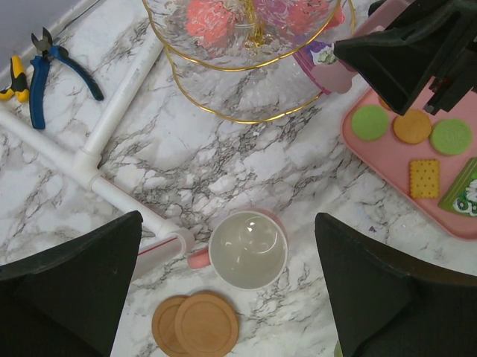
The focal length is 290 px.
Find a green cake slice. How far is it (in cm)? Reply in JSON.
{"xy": [459, 200], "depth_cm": 32.0}
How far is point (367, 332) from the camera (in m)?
0.09
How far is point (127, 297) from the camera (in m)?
0.43
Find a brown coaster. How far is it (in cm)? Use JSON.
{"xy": [206, 319], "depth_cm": 39.5}
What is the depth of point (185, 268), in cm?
41.6
